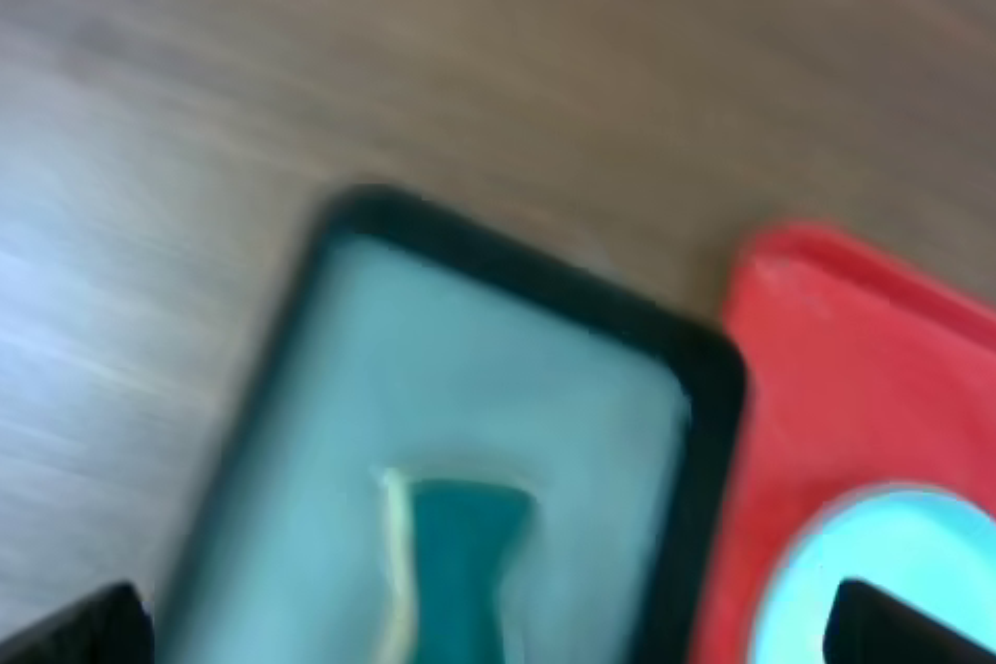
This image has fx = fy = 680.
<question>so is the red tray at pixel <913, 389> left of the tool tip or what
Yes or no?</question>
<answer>no</answer>
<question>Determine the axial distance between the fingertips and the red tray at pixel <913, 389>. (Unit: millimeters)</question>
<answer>244 millimeters from the fingertips.</answer>
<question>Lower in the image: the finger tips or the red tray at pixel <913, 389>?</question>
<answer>In the image, the finger tips appear lower than the red tray at pixel <913, 389>.</answer>
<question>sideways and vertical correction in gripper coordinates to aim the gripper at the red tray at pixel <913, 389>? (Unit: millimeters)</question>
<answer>It's 223 millimeters to the right and 89 millimeters down in the gripper's frame.</answer>
